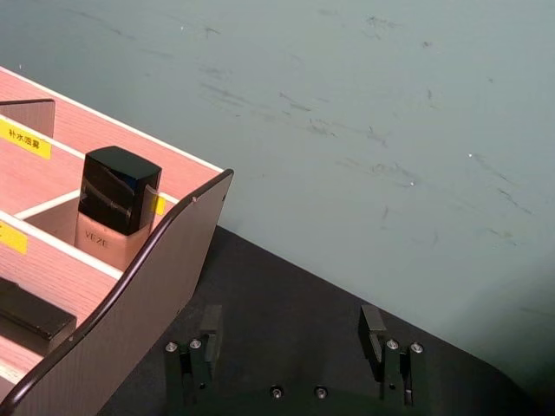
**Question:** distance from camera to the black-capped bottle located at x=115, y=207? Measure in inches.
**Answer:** 7.9

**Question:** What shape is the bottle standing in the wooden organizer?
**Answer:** It is a squarish, boxy block with rounded edges.

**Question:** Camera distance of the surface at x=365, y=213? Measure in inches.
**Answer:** 15.9

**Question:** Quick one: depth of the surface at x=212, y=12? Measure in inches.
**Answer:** 14.9

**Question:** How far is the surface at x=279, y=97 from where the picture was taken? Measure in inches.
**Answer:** 15.3

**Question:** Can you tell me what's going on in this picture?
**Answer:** A gripper's dark jaws are at the bottom of the view, near a pinkish wood-grain organizer with yellow labels that holds a black-capped cosmetic bottle, beside a scuffed grey-green surface.

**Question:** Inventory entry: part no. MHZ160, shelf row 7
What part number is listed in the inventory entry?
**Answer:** MHZ160

